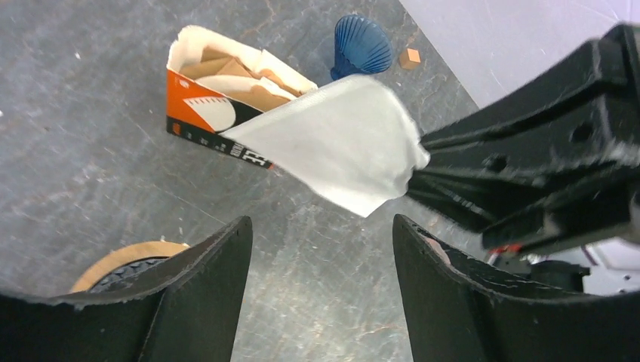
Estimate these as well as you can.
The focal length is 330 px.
Prompt: Checking: how far is point 551,210 from my camera right now? Tell me briefly.
Response: 14.0 cm, roughly.

Prompt: Ranking the orange coffee filter box at pixel 219,114 and the small wooden cube at pixel 410,58 by distance from the camera, which comes out farther? Answer in a sentence.
Response: The small wooden cube is the more distant one.

Prompt: Measure how far point 43,204 and the orange coffee filter box at pixel 219,114 are from each other. Tell me briefly.
Response: About 19.6 cm apart.

Prompt: is point 164,167 closer than 50 cm to the camera
Yes or no?
Response: yes

Prompt: For this image, determine the depth of point 43,204. Tell me briefly.
Response: Approximately 32.0 cm.

Prompt: Which one is more distant from the lens: point 380,23 or point 251,103? Answer in a sentence.
Response: That's point 380,23.

